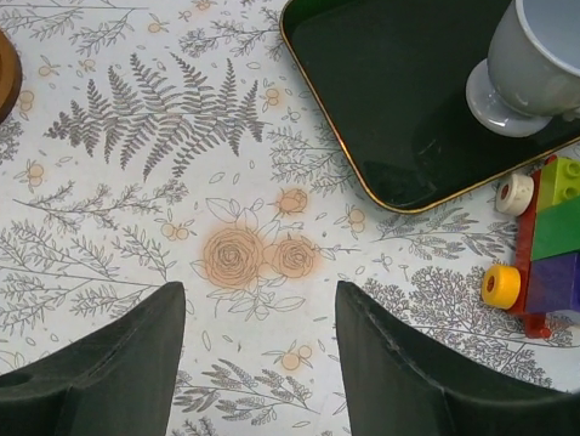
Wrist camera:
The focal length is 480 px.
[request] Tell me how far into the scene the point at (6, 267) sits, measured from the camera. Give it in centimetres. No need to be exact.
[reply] Roughly 31 centimetres.
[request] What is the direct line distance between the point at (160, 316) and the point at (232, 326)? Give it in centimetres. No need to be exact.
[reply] ~20 centimetres
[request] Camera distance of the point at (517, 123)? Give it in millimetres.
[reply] The point at (517, 123) sits about 336 millimetres away.
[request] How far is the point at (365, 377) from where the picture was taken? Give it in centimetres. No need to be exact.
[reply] 10 centimetres or so.
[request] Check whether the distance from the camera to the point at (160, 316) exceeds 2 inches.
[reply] yes
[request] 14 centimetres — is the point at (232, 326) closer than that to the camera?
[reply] no
